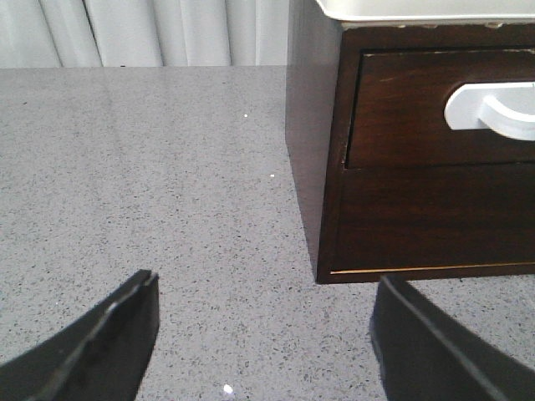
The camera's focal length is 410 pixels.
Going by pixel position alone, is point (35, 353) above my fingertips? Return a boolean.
False.
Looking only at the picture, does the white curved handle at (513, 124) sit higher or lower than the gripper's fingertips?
In the picture, the white curved handle at (513, 124) appears higher than the gripper's fingertips.
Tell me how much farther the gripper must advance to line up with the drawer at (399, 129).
The drawer at (399, 129): 16.1 centimeters.
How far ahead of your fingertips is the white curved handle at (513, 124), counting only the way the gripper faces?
Roughly 13.1 centimeters ahead of the tips.
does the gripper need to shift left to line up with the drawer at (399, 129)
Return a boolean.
false
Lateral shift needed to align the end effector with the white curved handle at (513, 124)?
Around 14.0 centimeters right.
